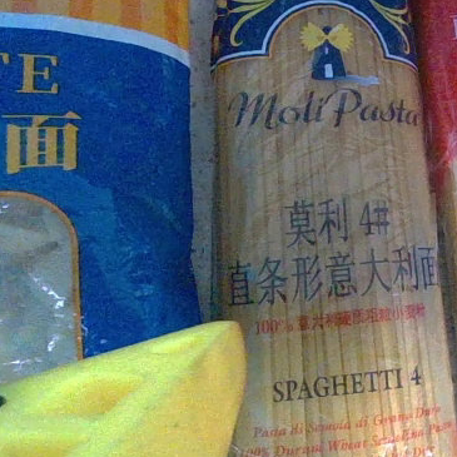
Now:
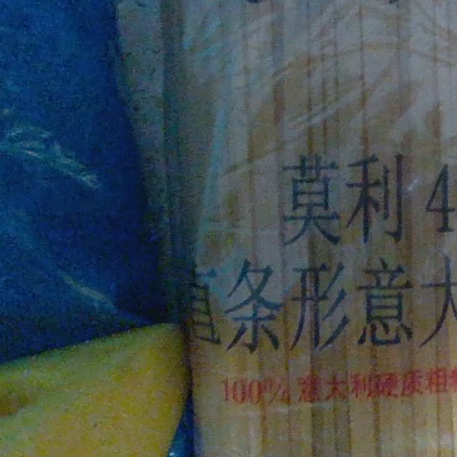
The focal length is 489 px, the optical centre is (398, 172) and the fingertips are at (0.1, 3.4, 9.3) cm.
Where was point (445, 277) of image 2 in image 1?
[371, 258]
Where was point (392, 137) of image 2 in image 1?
[340, 189]
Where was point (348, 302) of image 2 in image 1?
[321, 274]
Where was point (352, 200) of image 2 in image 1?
[321, 222]
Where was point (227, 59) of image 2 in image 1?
[255, 157]
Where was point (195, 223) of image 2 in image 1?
[239, 240]
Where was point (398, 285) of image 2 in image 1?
[347, 263]
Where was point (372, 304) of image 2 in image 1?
[334, 274]
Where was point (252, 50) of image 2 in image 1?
[268, 151]
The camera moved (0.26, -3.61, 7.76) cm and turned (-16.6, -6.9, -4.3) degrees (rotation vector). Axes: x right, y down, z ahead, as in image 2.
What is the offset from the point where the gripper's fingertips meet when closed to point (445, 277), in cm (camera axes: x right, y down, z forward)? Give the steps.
Match in image 1: (371, 258)
Lens distortion: small
Without the rotation = (371, 258) rotated by (16.6, 6.9, 4.3) degrees = (429, 115)
Parallax in y = 115 − 277 = -162 px
Pixels from centre = 115 − 172 = -57 px
Depth = (focal length × move down − pixels from centre × move ahead) ÷ parallax = (489 × (-3.61) − (-57) × 7.76) ÷ (-162) = (-1765.29 − (-442.32)) ÷ (-162) = -1322.97 ÷ (-162) = 8.2 cm
Right of the camera = (x − centre x) × depth ÷ focal length = (445 − 398) × 8.2 ÷ 489 = 0.8 cm
Down from the camera = (y − centre y) × depth ÷ focal length = (277 − 172) × 8.2 ÷ 489 = 1.8 cm
Offset = (right, down, depth) − fingertips = (0.8, 1.8, 8.2) − (0.1, 3.4, 9.3) = (0.7, -1.6, -1.1) cm
Is that point where the fingertips would close? no
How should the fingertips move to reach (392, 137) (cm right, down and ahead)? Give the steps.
Match in image 1: (340, 189)
Lens distortion: small
Without the rotation = (340, 189) rotated by (16.6, 6.9, 4.3) degrees = (403, 43)
Parallax in y = 43 − 137 = -94 px
Pixels from centre = 43 − 172 = -129 px
Depth = (focal length × move down − pixels from centre × move ahead) ÷ parallax = (489 × (-3.61) − (-129) × 7.76) ÷ (-94) = (-1765.29 − (-1001.04)) ÷ (-94) = -764.25 ÷ (-94) = 8.1 cm
Right of the camera = (x − centre x) × depth ÷ focal length = (392 − 398) × 8.1 ÷ 489 = -0.1 cm
Down from the camera = (y − centre y) × depth ÷ focal length = (137 − 172) × 8.1 ÷ 489 = -0.6 cm
Offset = (right, down, depth) − fingertips = (-0.1, -0.6, 8.1) − (0.1, 3.4, 9.3) = (-0.2, -4.0, -1.2) cm
Is that point where the fingertips would close? no
